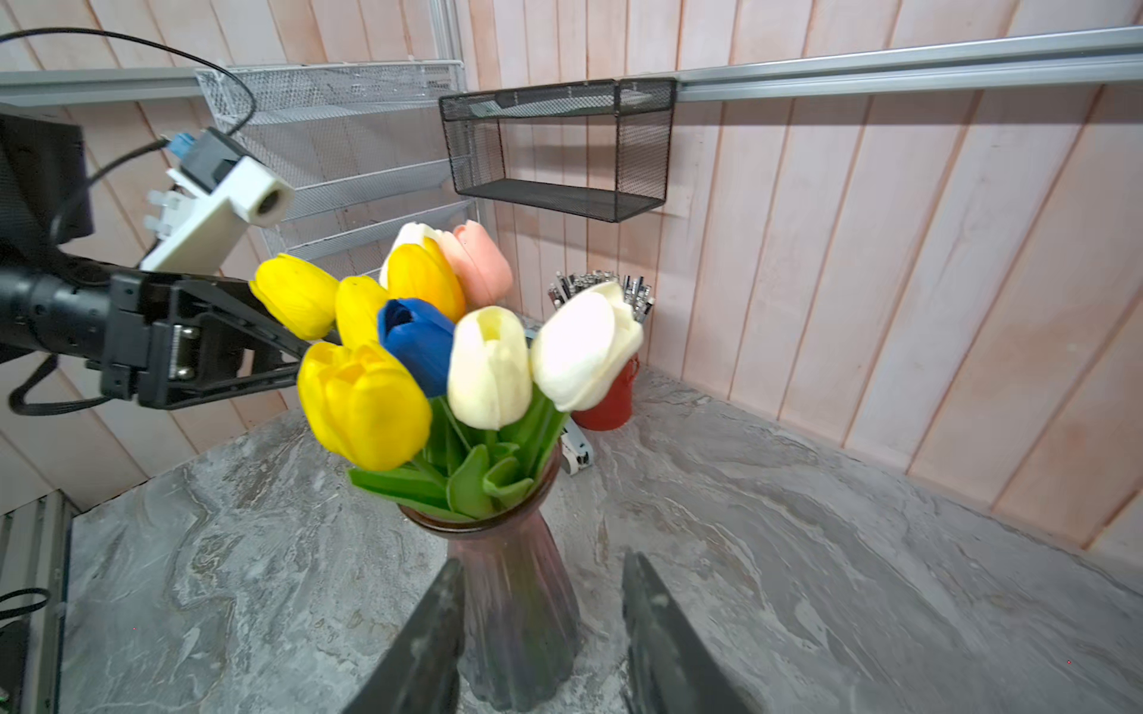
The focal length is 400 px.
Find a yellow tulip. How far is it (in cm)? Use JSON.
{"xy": [367, 407], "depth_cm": 12.9}
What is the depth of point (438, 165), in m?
0.71
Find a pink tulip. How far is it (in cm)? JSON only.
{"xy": [474, 256], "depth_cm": 21.0}
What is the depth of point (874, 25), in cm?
36.3
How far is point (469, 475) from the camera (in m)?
0.17
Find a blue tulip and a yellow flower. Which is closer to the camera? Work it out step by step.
Blue tulip: at (414, 331), depth ≈ 15.2 cm
Yellow flower: at (295, 288), depth ≈ 20.3 cm
Depths: 15.2 < 20.3
Answer: blue tulip
